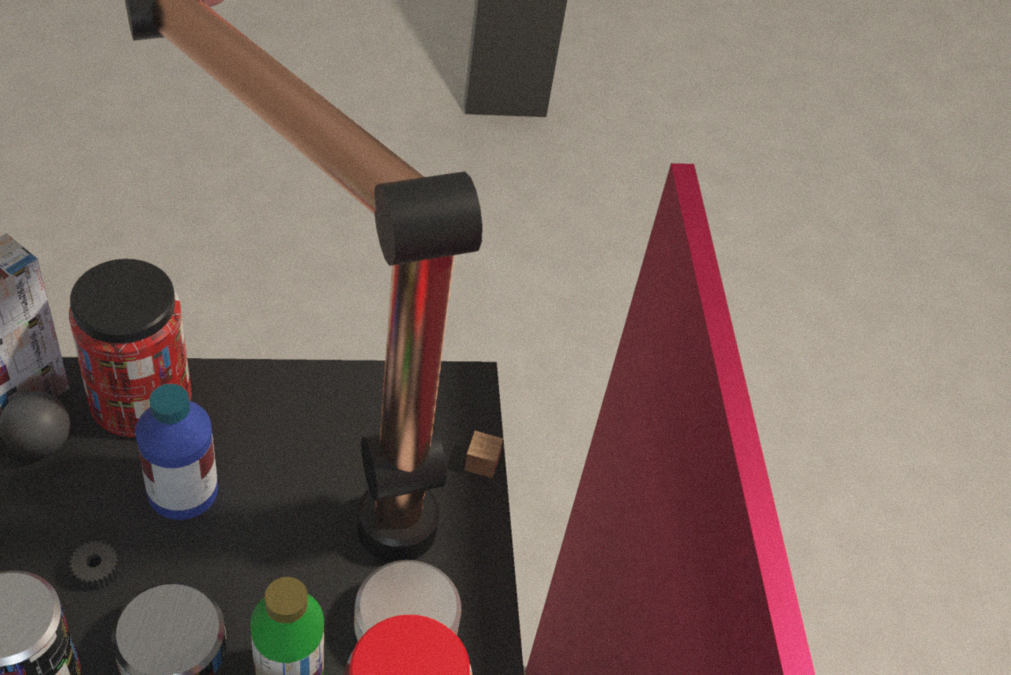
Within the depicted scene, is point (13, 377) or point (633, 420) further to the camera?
point (633, 420)

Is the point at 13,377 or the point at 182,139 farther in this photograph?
the point at 182,139

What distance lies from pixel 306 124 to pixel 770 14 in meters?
2.211

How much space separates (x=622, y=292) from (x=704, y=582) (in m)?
1.367

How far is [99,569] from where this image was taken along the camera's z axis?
3.418 feet

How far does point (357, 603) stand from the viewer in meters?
1.029

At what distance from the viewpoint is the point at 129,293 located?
1.057m

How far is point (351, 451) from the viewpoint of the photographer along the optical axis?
1158mm

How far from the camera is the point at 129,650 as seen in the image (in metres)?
0.980

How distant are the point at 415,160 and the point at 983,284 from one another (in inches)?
42.96

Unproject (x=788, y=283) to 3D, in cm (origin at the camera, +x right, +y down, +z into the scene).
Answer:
(51.7, -9.9, 235.7)

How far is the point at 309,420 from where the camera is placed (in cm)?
117.4

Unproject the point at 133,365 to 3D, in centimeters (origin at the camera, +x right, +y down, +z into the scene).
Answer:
(-30.5, 2.3, 105.9)

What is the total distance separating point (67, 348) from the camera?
2.084 m

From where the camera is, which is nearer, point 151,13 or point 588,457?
point 151,13

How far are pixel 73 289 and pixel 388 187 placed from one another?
38.6cm

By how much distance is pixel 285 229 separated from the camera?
230.2 centimetres
